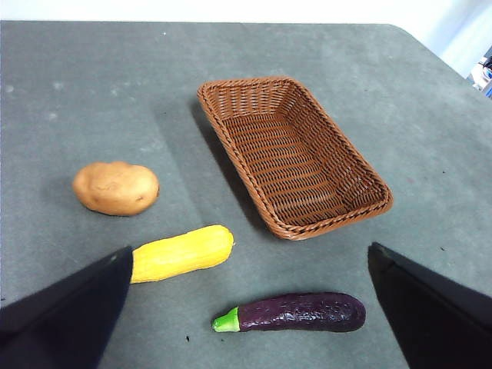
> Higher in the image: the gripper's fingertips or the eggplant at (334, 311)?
In the image, the gripper's fingertips appear higher than the eggplant at (334, 311).
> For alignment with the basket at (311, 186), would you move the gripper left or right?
Should be right.
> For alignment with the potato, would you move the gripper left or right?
Should be left.
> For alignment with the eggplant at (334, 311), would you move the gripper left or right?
Should be right.
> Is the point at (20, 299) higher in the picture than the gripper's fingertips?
No.
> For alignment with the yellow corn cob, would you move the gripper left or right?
Should be left.
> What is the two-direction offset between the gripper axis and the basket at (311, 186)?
The gripper should go 9.1 cm right and 11.5 cm down.
